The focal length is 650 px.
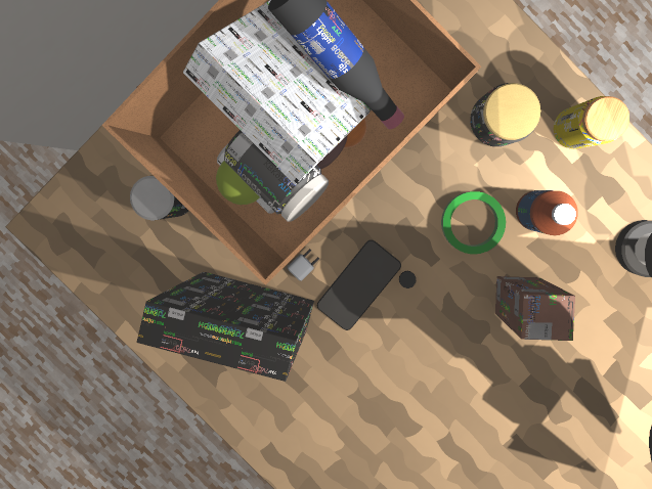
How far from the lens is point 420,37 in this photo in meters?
0.937

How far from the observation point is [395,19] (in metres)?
0.972

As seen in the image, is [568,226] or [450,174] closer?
[568,226]

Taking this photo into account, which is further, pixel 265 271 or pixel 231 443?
pixel 231 443

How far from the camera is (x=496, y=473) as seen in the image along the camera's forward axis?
1.098 m

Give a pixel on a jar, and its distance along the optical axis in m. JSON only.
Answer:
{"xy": [506, 115], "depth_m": 0.933}

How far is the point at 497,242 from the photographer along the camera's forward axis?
1.041 metres

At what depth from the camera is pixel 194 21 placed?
1726mm

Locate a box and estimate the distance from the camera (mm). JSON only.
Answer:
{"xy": [535, 308], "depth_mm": 886}

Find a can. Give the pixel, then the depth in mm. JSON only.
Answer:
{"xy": [155, 201], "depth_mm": 969}

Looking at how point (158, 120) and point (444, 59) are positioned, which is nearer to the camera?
point (444, 59)

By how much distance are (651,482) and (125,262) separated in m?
0.962

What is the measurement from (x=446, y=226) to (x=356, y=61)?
0.339 m

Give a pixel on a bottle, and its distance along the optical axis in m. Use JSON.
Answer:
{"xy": [337, 53], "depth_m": 0.806}

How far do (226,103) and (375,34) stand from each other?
341 millimetres

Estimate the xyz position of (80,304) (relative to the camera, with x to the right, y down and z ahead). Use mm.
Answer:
(-760, 185, 2045)

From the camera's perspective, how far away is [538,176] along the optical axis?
1051 millimetres

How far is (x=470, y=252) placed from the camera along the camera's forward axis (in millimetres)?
1045

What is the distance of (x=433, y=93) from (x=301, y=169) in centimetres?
33.7

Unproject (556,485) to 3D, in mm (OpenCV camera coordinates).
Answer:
(391, 409, 1094)

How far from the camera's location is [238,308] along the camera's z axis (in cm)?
89.7
